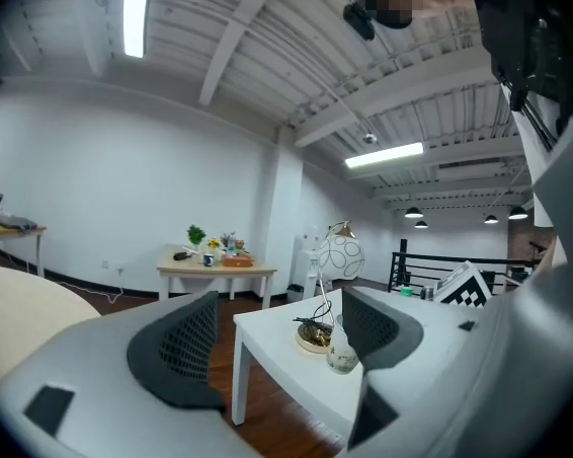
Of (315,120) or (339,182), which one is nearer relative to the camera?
(315,120)

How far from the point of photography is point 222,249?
69.42 inches

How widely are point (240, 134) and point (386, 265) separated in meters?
7.849

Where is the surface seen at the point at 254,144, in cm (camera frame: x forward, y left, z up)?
(233.9, 54.0, 143.4)

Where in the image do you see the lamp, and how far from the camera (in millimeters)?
(337, 258), 380 millimeters

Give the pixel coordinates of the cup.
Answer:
(341, 354)

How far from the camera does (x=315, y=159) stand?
3.255 meters

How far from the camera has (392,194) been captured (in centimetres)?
472.6

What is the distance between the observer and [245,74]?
1408 millimetres

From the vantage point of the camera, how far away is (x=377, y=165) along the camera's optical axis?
3.345m

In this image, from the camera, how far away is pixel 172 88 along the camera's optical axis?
1.294 metres

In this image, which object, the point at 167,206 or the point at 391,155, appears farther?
the point at 391,155

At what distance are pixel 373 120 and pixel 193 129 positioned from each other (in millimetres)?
2815

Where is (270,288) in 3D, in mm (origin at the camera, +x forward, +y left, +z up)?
(1508, 156, -602)

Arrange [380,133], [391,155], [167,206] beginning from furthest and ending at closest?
[380,133] → [391,155] → [167,206]

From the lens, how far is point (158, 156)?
1478mm

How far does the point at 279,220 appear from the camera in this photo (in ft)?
8.180

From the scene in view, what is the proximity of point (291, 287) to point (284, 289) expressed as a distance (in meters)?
0.208

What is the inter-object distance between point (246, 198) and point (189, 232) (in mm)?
1091
